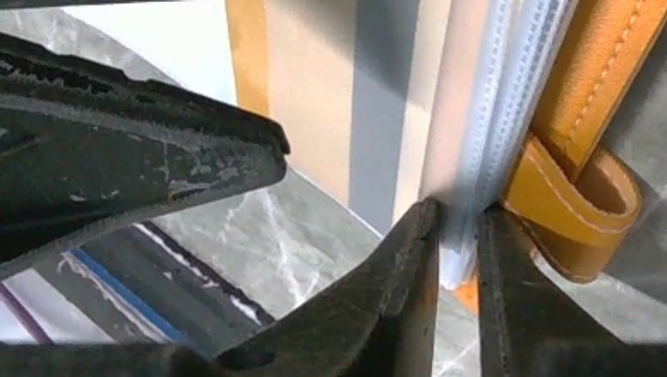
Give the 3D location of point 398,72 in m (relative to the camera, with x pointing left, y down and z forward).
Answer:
(-0.012, -0.020, 0.129)

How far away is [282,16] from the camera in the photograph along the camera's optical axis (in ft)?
0.475

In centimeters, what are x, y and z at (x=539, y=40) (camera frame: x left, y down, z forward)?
(-3.0, -2.1, 10.3)

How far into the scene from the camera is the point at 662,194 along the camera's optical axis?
12.0cm

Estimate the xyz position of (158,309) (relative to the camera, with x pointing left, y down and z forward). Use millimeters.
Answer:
(72, 51, 349)

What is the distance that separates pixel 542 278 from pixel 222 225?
0.170 m

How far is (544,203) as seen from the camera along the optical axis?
0.410 ft

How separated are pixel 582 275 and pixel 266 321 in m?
0.162

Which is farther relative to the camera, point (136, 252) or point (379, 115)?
point (136, 252)

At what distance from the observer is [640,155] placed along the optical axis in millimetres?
118

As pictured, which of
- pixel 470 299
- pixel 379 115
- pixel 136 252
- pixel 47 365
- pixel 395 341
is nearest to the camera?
pixel 47 365

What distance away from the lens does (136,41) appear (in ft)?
0.747

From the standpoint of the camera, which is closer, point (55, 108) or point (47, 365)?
point (47, 365)

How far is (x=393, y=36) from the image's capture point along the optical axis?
124 mm

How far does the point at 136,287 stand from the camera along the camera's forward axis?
0.354m

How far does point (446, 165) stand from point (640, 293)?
0.148ft

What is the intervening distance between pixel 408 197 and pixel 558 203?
3.5 centimetres

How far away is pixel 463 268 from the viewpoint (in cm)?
15.2

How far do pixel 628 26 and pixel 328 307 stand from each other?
5.6 cm

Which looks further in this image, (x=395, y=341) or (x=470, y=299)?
(x=470, y=299)

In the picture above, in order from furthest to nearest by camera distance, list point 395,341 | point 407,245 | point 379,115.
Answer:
point 379,115 → point 407,245 → point 395,341

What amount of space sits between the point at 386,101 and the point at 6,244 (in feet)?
0.212

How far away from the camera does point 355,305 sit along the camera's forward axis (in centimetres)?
9.3
